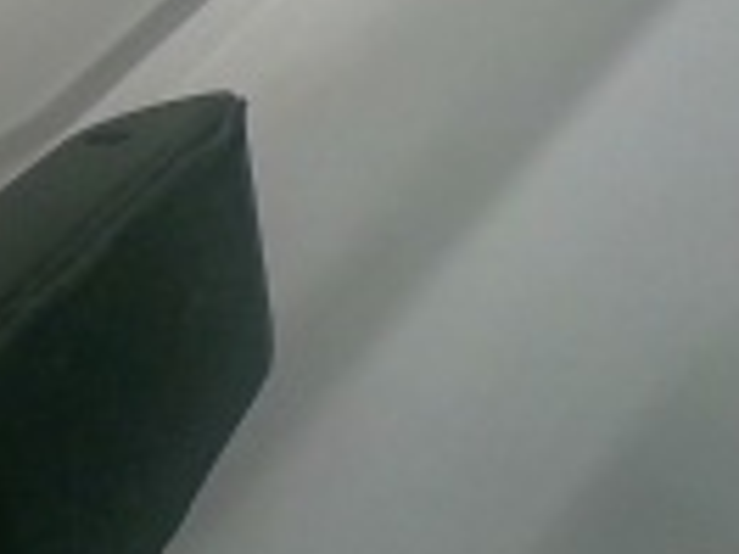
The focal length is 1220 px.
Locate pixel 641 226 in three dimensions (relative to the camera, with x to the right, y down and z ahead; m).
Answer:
(0.032, -0.006, 0.141)

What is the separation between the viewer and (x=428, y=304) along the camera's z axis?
0.145 m

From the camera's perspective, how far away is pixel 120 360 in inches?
3.35

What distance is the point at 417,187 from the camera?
0.504 feet

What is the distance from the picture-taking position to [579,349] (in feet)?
0.445

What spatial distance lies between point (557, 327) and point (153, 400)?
0.060 m

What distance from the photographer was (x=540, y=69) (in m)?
0.157

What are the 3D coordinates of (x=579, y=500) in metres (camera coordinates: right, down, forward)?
(0.022, 0.023, 0.127)

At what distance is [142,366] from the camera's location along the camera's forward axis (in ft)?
0.289

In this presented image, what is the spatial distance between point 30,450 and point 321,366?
70 mm

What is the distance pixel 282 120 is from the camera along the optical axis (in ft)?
0.544

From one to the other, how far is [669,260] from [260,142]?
0.057 metres

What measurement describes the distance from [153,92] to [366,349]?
53 millimetres

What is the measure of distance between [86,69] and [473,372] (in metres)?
0.074

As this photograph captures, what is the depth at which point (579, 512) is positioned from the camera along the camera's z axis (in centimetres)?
12.7

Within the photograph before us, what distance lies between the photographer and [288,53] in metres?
0.171

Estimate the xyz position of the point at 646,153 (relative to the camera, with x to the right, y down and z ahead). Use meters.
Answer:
(0.033, -0.015, 0.145)

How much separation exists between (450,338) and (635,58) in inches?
1.73
